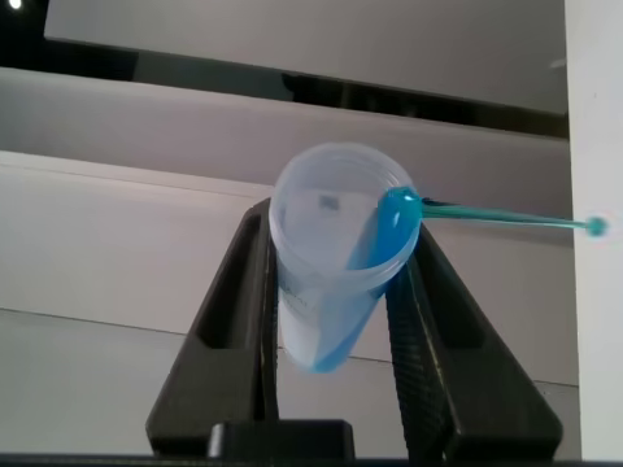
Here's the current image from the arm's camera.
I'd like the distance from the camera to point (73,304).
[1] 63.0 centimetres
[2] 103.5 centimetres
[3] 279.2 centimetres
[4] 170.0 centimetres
[2]

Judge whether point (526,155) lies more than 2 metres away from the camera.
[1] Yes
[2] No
[2]

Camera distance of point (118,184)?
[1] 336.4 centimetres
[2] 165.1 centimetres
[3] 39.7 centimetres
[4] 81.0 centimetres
[4]

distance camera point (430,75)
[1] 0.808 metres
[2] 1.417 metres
[2]

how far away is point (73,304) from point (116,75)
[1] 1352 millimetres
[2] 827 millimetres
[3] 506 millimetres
[2]

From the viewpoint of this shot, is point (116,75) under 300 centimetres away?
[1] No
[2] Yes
[2]

